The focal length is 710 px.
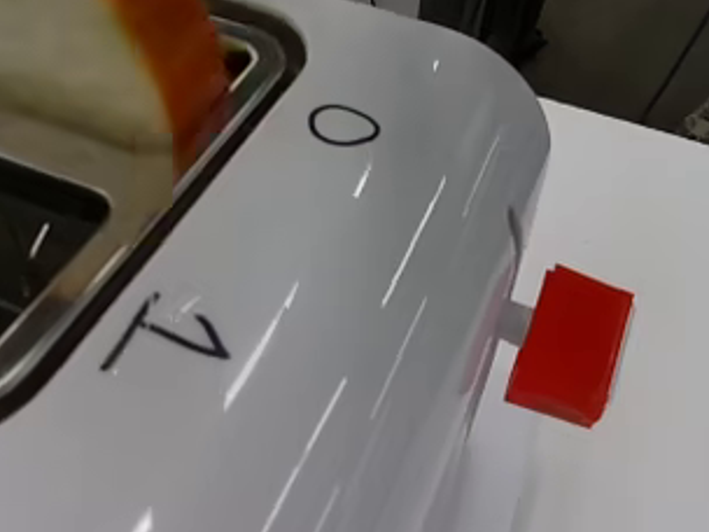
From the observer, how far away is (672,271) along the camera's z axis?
420 mm

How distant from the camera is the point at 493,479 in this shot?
1.101 ft

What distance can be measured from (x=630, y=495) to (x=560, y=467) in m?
0.033

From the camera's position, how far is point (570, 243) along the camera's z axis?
0.432 m

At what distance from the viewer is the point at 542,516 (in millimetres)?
325

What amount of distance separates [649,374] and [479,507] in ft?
0.400

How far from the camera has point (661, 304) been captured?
1.326 feet

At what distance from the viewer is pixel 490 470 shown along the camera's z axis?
338 mm

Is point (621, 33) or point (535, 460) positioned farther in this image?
point (621, 33)

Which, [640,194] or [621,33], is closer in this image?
[640,194]

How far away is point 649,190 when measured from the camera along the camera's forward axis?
18.28 inches

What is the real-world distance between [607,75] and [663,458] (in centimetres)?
192.5

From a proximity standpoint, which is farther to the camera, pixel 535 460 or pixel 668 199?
pixel 668 199

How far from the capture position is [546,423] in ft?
1.163

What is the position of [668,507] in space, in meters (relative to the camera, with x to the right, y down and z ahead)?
(0.145, 0.112, 0.330)

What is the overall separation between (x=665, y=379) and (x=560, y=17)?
211.3 centimetres

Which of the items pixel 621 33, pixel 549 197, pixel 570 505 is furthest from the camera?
pixel 621 33

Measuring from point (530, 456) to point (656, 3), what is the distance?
236.7 centimetres

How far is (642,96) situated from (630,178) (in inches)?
67.40

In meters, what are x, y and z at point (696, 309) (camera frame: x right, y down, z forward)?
(0.194, 0.025, 0.402)

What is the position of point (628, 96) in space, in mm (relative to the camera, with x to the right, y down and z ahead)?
(773, -478, 2003)

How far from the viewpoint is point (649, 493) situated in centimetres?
33.4

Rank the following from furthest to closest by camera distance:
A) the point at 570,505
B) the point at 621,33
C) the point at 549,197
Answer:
the point at 621,33, the point at 549,197, the point at 570,505
